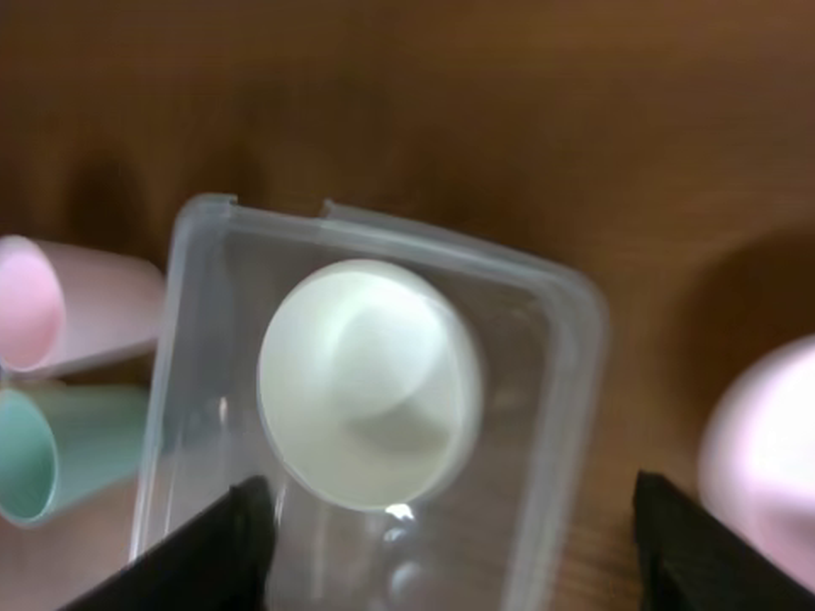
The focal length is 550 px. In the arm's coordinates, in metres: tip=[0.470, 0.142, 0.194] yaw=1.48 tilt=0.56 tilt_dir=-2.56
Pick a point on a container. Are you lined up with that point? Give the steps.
Container: pixel (452, 552)
Where the gripper would land: (589, 372)
Error right in the picture: about -0.076 m
Error up in the picture: about -0.107 m
Picture right, in the arm's axes = (cos(yaw), sin(yaw)) = (cos(1.48), sin(1.48)) = (0.091, 0.996)
Picture up, in the arm's axes = (-sin(yaw), cos(yaw)) = (-0.996, 0.091)
Move = error right * picture right + error up * picture up = -0.076 * (0.091, 0.996) + (-0.107) * (-0.996, 0.091) = (0.100, -0.085) m
New position = tip + move = (0.470, 0.142) + (0.100, -0.085) = (0.570, 0.057) m
Distance to move = sqrt(0.100^2 + (-0.085)^2) = 0.131 m
Lined up (within 0.02 m)? 0.131 >= 0.02, so no
